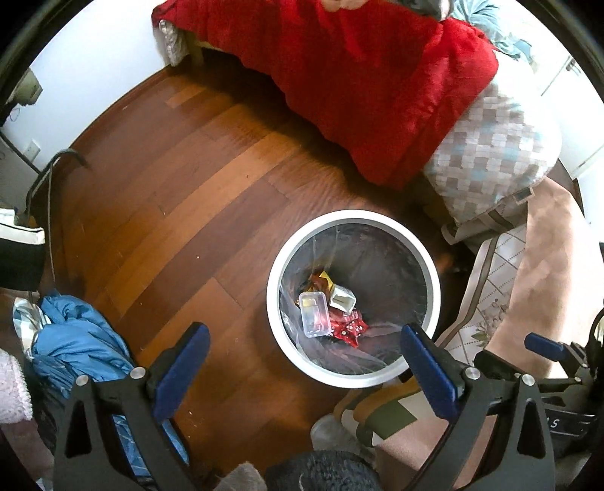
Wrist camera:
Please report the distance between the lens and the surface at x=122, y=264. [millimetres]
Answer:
About 533 millimetres
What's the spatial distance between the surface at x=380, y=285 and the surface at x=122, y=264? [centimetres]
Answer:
About 69.2 centimetres
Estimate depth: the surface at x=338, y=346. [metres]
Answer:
About 0.427 metres
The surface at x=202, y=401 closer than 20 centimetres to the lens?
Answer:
No
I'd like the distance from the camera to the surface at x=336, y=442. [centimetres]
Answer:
About 39.8 centimetres
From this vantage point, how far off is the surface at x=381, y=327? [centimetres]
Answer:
About 40.2 centimetres
